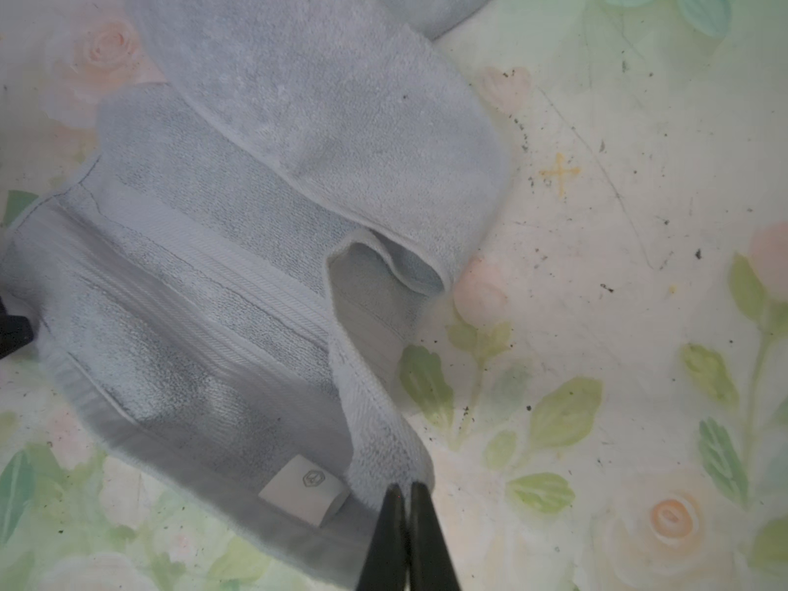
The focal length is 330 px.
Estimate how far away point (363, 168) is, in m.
0.191
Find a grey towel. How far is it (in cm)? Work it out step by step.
Location: (234, 263)
Edges: (40, 199), (432, 296)
Apparent size = √((432 - 40)² + (296 - 199)²) = 404 px
Physical size ≈ 26.5 cm
Distance from the camera = focal length · physical size / apparent size = 330 · 26.5 / 404 = 21.6 cm
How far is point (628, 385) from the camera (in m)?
0.200
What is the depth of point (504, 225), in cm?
21.2
